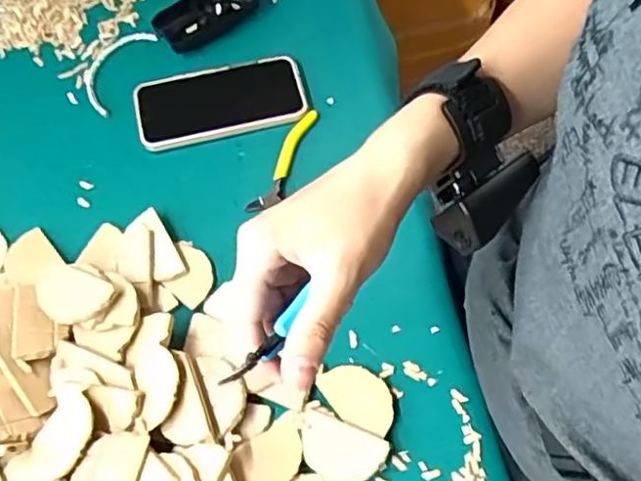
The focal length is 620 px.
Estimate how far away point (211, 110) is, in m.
0.612
